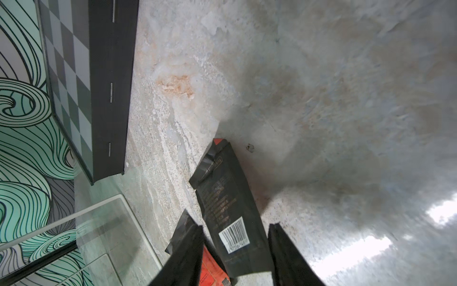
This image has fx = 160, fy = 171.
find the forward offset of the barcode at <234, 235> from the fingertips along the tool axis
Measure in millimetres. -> 7
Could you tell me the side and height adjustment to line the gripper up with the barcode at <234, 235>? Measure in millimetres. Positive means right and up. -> (+1, -13)
